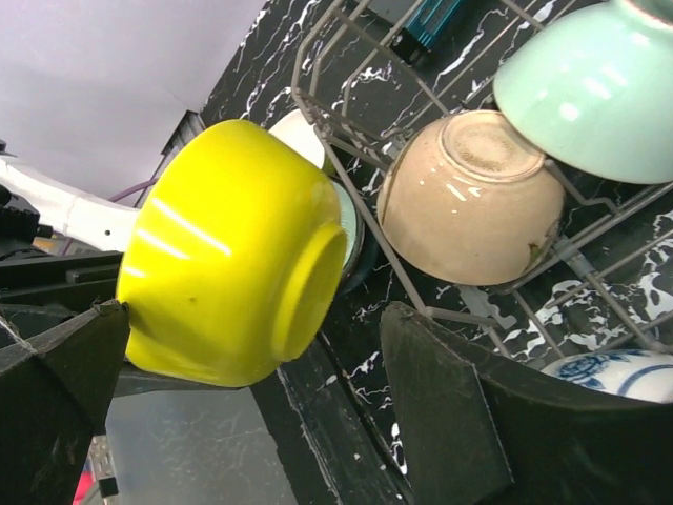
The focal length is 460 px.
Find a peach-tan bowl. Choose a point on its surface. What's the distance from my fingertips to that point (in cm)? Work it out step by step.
Where the fingertips would meet: at (251, 311), depth ~ 14.9 cm
Peach-tan bowl: at (471, 201), depth ~ 25.5 cm
Forward = object depth - fingertip depth = 25.5 - 14.9 = 10.6 cm
Right of the fingertips ~ 11.8 cm
Down from the fingertips ~ -4.9 cm
Straight-line distance = sqrt(forward**2 + right**2 + down**2) = sqrt(10.6**2 + 11.8**2 + (-4.9)**2) = 16.6 cm
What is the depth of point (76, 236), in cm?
50.1
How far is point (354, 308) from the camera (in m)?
0.469
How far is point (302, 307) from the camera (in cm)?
16.3
